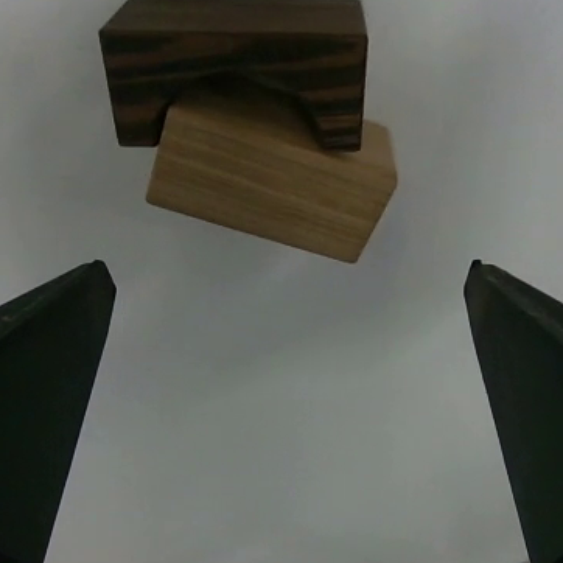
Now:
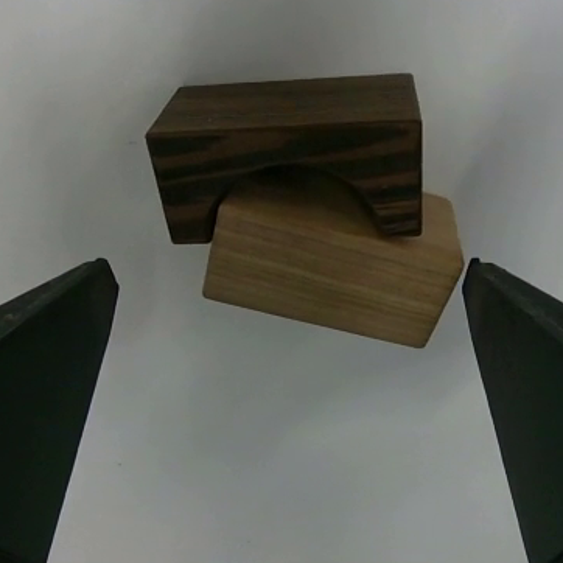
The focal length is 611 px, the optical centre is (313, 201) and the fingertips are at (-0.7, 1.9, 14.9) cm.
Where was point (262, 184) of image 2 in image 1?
[211, 92]
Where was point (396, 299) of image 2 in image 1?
[332, 213]
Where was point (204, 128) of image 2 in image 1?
[156, 28]
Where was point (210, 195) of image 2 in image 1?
[160, 97]
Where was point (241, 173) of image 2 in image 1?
[191, 77]
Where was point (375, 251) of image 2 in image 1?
[316, 163]
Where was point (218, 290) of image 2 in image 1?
[162, 195]
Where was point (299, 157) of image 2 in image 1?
[247, 64]
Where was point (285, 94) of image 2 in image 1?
[237, 6]
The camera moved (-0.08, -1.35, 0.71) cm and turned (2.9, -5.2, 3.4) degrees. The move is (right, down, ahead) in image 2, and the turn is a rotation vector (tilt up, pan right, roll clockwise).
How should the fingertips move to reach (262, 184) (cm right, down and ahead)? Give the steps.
Same point in image 1: (211, 92)
Lens distortion: small
With the camera's turn undone = (211, 92) rotated by (-2.9, 5.2, -3.4) degrees = (263, 129)
Shift in y = 129 − 184 = -55 px
Pixels from centre = 129 − 201 = -72 px
Depth = (focal length × move down − pixels from centre × move ahead) / shift = (611 × (-1.35) − (-72) × 0.71) / (-55) = (-824.85 − (-51.12)) / (-55) = -773.73 / (-55) = 14.1 cm
Right of the camera = (x − centre x) × depth / focal length = (262 − 313) × 14.1 / 611 = -1.2 cm
Down from the camera = (y − centre y) × depth / focal length = (184 − 201) × 14.1 / 611 = -0.4 cm
From the fingertips = (right, down, depth) − fingertips = (-1.2, -0.4, 14.1) − (-0.7, 1.9, 14.9) = (-0.5, -2.3, -0.8) cm
Between the fingers? no
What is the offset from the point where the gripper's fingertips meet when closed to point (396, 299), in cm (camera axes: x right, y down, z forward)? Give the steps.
Same point in image 1: (332, 213)
Lens distortion: small
With the camera's turn undone = (332, 213) rotated by (-2.9, 5.2, -3.4) degrees = (390, 241)
Shift in y = 241 − 299 = -58 px
Pixels from centre = 241 − 201 = 40 px
Depth = (focal length × move down − pixels from centre × move ahead) / shift = (611 × (-1.35) − 40 × 0.71) / (-58) = (-824.85 − 28.4) / (-58) = -853.25 / (-58) = 14.7 cm
Right of the camera = (x − centre x) × depth / focal length = (396 − 313) × 14.7 / 611 = 2.0 cm
Down from the camera = (y − centre y) × depth / focal length = (299 − 201) × 14.7 / 611 = 2.4 cm
From the fingertips = (right, down, depth) − fingertips = (2.0, 2.4, 14.7) − (-0.7, 1.9, 14.9) = (2.7, 0.5, -0.2) cm
Between the fingers? maybe
